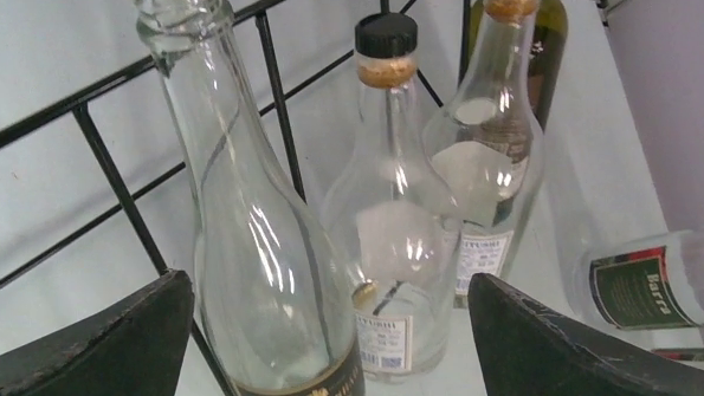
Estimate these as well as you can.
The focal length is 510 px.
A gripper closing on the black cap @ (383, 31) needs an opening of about 1.1 inches.
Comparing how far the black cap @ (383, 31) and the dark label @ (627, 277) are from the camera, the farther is the dark label.
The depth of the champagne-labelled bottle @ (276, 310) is 9.4 inches.
